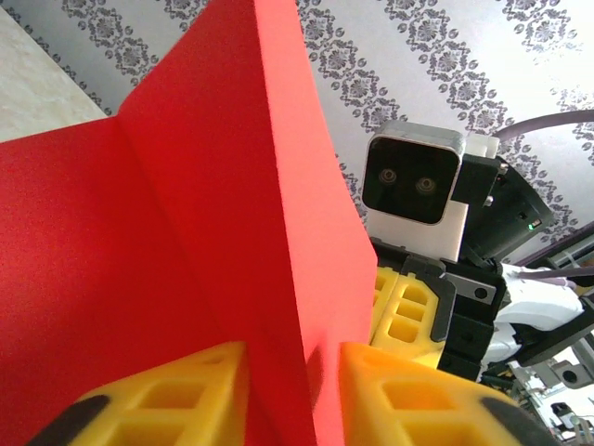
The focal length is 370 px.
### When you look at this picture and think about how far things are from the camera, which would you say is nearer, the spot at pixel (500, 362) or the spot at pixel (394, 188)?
spot at pixel (394, 188)

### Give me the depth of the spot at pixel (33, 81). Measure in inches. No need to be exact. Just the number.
20

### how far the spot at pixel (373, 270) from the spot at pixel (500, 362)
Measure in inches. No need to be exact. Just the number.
17

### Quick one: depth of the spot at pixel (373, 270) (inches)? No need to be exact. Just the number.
5

